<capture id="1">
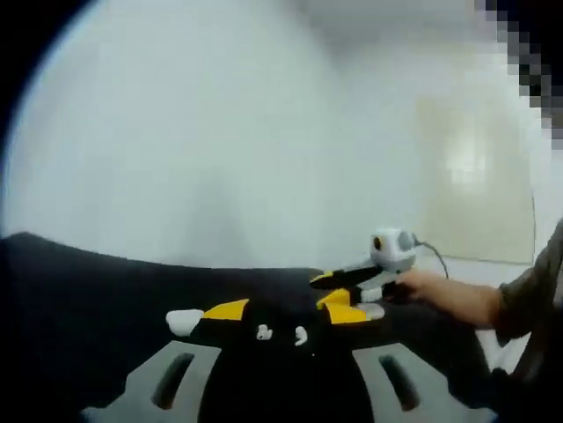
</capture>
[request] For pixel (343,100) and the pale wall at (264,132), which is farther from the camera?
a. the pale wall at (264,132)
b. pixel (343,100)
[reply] b.
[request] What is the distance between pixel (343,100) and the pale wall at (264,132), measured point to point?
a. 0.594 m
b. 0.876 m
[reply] a.
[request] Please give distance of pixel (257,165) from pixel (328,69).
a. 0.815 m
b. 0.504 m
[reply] a.
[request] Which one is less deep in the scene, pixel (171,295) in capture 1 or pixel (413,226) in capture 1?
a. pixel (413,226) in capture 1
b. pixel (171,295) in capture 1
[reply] b.
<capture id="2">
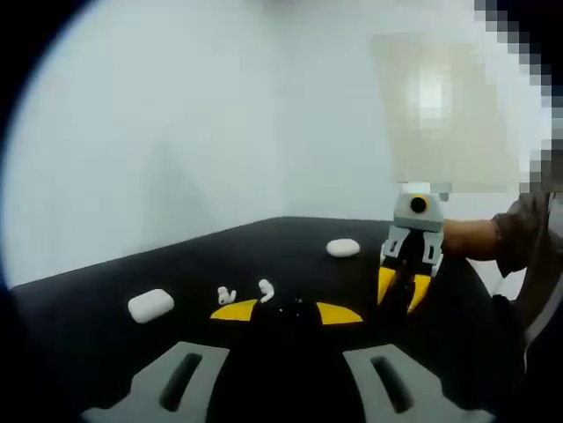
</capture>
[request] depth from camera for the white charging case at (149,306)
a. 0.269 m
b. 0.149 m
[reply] b.
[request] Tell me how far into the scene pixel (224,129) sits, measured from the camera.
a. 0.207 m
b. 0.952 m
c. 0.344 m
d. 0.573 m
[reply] d.
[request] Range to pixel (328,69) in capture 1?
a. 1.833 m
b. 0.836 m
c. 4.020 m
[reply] b.
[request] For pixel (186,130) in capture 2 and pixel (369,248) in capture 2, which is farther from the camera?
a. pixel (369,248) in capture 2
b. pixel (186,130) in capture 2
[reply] b.
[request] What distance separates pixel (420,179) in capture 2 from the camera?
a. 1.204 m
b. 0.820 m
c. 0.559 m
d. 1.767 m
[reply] c.
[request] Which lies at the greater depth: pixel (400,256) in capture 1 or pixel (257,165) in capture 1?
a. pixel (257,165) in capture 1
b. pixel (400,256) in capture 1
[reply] a.
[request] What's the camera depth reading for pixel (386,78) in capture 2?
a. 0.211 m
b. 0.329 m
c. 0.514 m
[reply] c.
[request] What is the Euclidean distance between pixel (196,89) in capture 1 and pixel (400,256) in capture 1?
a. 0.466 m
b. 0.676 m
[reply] b.
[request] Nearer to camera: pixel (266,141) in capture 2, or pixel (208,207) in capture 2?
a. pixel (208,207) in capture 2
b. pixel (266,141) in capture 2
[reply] a.
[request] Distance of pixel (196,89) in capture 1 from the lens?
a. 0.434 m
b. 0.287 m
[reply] a.
